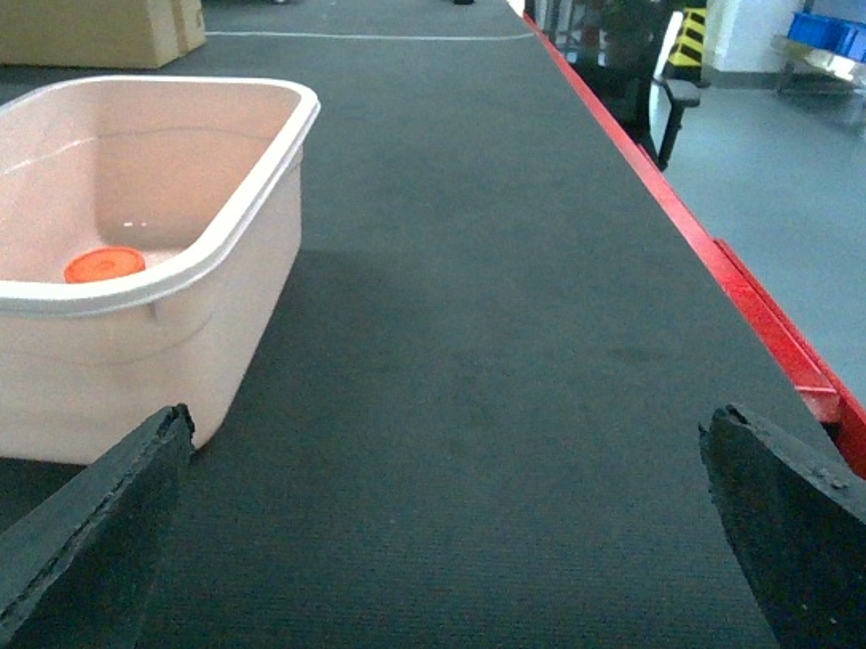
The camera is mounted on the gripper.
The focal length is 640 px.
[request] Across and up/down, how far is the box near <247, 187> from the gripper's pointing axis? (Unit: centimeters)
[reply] 8.8 centimeters left / 5.9 centimeters down.
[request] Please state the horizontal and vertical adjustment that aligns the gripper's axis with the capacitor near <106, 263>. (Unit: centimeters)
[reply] 18.9 centimeters left / 12.1 centimeters down.
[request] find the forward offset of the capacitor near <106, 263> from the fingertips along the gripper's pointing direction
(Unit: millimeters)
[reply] 274 millimeters.
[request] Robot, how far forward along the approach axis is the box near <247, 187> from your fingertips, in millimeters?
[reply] 247 millimeters.
